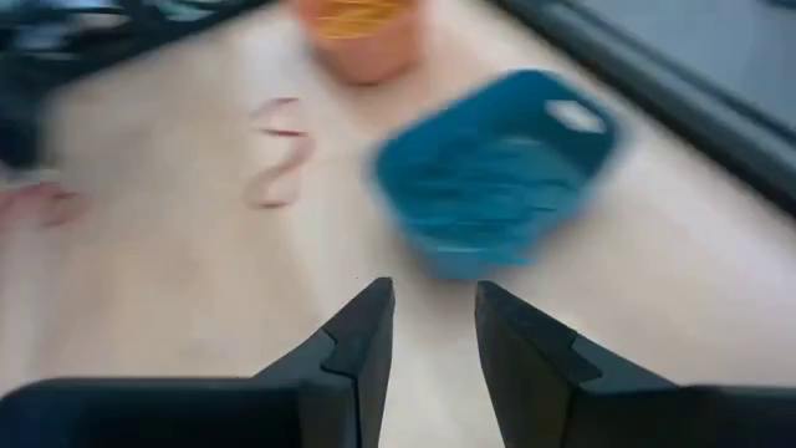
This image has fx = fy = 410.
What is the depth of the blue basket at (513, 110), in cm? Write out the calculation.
Actual size ≈ 11.0 cm
Edges: (466, 99), (542, 235)
Size in the image = sqrt((542 - 466)^2 + (235 - 99)^2) = 156 px
Distance = focal length * actual size / size in the image = 410 * 11.0 / 156 = 28.9 cm
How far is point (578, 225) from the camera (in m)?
0.279
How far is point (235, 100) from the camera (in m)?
0.424
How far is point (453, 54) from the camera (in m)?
0.410
